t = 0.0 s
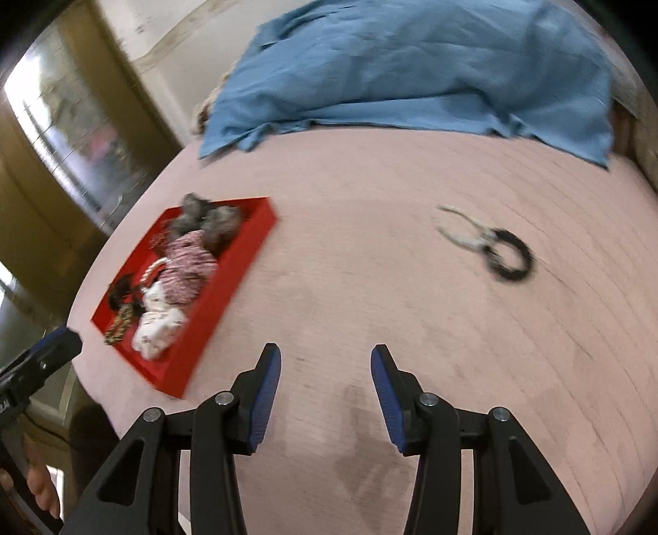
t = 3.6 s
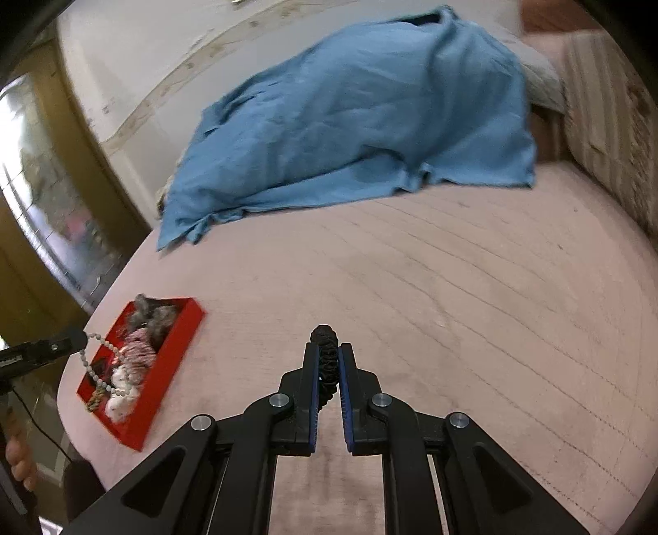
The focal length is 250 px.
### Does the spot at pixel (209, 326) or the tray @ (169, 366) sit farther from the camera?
The farther one is the spot at pixel (209, 326).

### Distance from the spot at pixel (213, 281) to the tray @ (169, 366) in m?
About 0.176 meters.

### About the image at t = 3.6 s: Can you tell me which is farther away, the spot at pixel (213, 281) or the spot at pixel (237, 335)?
The farther one is the spot at pixel (213, 281).

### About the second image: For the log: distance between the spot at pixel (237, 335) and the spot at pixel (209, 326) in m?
Just about 0.061 meters.

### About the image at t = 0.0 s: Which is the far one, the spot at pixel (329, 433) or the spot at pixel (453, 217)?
The spot at pixel (453, 217), by depth.

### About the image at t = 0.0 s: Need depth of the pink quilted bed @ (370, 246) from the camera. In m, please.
0.236 meters or so.

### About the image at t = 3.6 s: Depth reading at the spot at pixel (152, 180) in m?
Approximately 1.017 meters.

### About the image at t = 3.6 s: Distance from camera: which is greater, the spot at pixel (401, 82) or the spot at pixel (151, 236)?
The spot at pixel (151, 236), it's more distant.

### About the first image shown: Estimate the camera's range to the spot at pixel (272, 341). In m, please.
Looks like 0.206 meters.

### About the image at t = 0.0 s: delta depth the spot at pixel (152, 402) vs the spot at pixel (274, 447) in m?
Something like 0.045 meters.

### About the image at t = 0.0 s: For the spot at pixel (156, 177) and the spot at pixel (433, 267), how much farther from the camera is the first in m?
The spot at pixel (156, 177) is 0.740 meters farther back.

